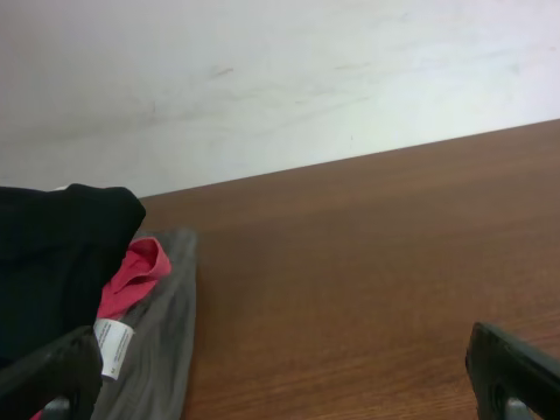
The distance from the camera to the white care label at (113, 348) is 0.239 metres.
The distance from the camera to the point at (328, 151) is 0.624 metres.
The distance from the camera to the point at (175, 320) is 0.337 metres.
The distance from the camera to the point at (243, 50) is 0.547 metres.
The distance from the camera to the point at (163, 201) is 0.603 metres.
